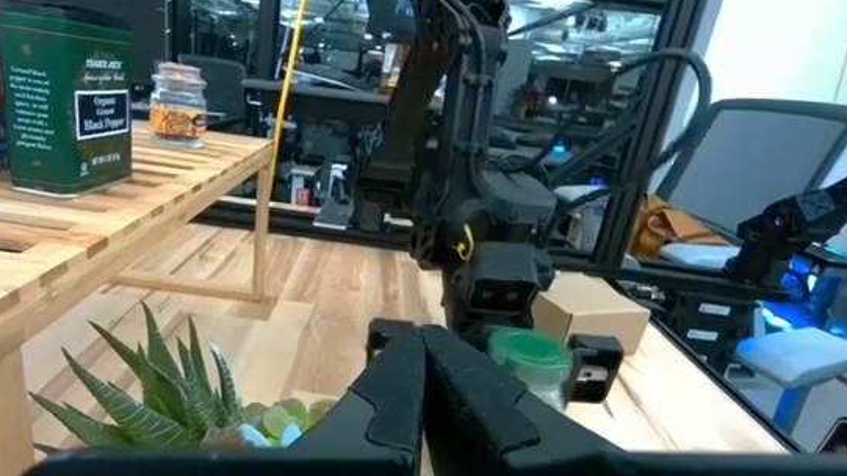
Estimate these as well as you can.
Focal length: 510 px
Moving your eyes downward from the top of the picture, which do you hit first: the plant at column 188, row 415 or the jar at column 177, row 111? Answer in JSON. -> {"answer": "the jar"}
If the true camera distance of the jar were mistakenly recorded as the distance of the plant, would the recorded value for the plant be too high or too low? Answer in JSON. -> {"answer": "too high"}
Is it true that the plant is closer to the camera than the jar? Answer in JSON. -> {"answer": "yes"}
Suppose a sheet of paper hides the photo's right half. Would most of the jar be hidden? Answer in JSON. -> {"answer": "no"}
